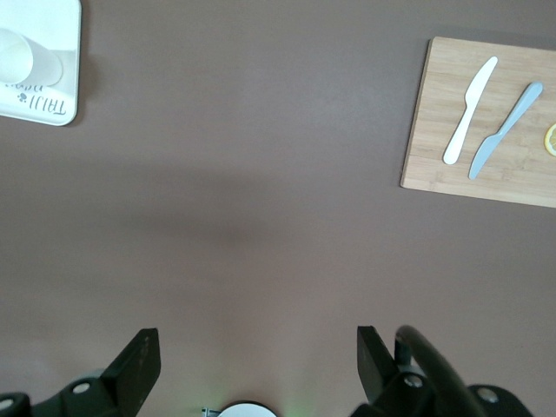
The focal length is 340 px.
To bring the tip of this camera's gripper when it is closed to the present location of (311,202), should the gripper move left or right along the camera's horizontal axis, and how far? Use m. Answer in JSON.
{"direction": "right", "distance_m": 0.066}

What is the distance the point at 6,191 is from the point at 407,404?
0.739 metres

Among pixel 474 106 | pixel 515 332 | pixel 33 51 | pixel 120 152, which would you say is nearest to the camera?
pixel 33 51

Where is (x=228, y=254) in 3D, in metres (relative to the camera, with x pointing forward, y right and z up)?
(0.615, -0.095, -0.082)

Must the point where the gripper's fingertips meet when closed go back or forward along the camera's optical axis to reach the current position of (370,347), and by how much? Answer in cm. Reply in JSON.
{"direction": "back", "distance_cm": 3.7}

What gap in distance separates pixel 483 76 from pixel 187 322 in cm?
67.0

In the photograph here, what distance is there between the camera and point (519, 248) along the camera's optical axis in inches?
23.48

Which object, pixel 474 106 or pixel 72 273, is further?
pixel 72 273

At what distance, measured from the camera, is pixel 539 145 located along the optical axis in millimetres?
547

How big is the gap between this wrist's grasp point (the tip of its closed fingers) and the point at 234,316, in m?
0.505

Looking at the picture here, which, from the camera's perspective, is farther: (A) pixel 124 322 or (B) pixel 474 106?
(A) pixel 124 322

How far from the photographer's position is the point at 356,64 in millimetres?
539

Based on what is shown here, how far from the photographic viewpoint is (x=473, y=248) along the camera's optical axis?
59.9cm

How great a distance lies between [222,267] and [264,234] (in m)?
0.101

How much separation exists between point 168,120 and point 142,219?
183mm

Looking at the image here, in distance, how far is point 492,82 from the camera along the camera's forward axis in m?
0.527

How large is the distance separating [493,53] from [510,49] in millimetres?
25

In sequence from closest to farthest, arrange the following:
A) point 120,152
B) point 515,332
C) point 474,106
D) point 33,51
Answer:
1. point 33,51
2. point 474,106
3. point 120,152
4. point 515,332

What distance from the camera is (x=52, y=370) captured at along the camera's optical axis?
68.1cm

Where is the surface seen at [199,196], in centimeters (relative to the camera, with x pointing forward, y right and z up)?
(59.4, -14.2, 2.3)

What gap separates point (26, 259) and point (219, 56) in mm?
520

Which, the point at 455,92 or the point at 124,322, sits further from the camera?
the point at 124,322

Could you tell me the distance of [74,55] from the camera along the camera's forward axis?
54.5 centimetres

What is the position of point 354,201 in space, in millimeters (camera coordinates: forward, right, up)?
(588, 130, 14)

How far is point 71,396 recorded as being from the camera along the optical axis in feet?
0.328

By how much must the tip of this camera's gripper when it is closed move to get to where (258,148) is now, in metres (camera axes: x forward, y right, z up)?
(0.409, -0.026, 0.163)

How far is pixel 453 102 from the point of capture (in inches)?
21.06
